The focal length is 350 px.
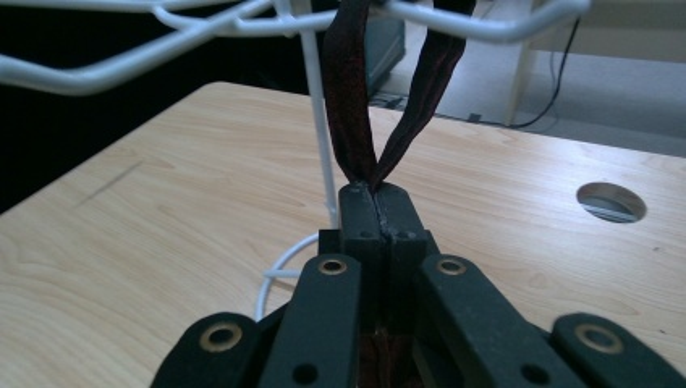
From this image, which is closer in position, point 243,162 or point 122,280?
point 122,280

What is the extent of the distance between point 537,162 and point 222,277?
1.003 ft

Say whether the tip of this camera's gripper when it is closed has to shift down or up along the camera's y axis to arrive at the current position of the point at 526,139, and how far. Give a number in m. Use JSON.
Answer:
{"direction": "up", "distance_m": 0.062}

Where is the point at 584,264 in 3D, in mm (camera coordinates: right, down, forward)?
(176, 51, 253)

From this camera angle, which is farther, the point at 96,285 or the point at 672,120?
the point at 672,120

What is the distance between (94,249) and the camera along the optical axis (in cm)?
32.1

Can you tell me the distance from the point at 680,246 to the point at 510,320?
0.30 m

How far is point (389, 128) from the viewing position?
1.338ft

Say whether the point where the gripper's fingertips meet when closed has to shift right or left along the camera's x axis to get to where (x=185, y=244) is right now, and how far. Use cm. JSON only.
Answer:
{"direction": "left", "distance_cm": 14.9}

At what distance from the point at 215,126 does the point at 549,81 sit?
1.66 meters

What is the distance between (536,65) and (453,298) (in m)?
1.92

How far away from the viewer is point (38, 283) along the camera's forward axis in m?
0.30

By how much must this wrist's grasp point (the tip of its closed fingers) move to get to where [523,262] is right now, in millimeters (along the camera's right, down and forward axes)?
(126, 45, 148)

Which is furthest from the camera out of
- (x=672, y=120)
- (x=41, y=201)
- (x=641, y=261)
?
(x=672, y=120)

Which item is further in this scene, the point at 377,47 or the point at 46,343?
the point at 377,47

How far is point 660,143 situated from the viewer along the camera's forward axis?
1.26 m

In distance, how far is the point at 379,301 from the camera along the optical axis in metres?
0.08

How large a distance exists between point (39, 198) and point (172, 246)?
20.8 centimetres

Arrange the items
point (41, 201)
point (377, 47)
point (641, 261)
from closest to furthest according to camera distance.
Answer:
1. point (641, 261)
2. point (41, 201)
3. point (377, 47)

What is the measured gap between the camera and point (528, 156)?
1.133 feet

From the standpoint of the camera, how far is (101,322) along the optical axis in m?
0.27

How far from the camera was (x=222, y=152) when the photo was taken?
413mm

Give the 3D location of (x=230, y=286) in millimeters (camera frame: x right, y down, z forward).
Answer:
(-87, 73, 273)

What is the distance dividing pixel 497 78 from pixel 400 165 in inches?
67.16

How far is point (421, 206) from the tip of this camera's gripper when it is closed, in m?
0.21

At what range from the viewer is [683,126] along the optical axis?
1303 millimetres

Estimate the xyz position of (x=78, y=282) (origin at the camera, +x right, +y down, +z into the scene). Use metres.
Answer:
(-0.224, 0.075, 0.296)
